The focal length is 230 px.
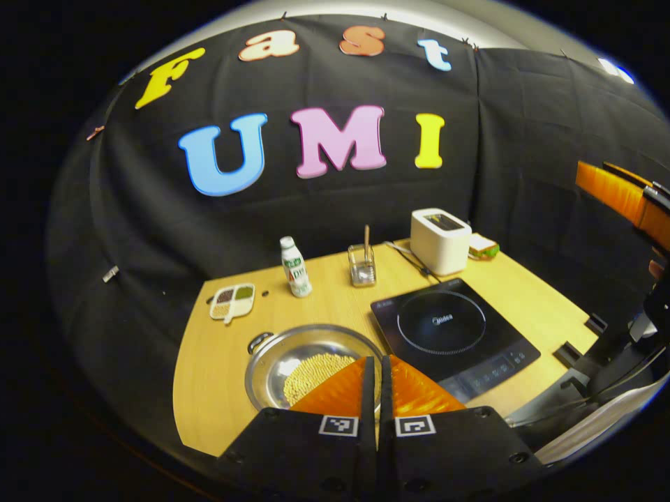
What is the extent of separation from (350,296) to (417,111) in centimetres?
85.5

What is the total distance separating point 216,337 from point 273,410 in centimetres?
61.7

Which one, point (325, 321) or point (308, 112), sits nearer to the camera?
point (325, 321)

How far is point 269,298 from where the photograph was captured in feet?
2.273

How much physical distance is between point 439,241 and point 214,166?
82.4cm

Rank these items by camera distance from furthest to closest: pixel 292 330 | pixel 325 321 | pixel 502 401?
pixel 325 321, pixel 292 330, pixel 502 401

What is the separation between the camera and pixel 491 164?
80.5 centimetres

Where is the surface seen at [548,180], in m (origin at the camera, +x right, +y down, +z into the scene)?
(0.949, -0.387, 0.620)

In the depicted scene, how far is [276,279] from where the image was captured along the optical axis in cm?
78.8

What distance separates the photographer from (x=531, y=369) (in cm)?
25.2

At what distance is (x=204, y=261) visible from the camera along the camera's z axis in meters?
0.825

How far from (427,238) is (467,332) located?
36.8 cm

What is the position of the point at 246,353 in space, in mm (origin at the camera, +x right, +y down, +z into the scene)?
(-241, 291, 486)

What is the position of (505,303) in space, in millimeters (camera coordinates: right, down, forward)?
(438, 158, 442)

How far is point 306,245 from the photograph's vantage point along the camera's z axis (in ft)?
3.055

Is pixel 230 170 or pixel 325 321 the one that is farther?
pixel 230 170

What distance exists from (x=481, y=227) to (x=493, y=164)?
1.249 feet

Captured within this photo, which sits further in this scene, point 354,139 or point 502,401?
point 354,139

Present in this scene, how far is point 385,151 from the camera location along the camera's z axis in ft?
2.573

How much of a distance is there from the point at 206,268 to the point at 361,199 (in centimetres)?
73.0

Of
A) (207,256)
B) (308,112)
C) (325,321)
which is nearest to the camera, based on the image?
(325,321)

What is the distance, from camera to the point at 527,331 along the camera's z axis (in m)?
0.340

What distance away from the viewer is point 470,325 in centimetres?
36.9
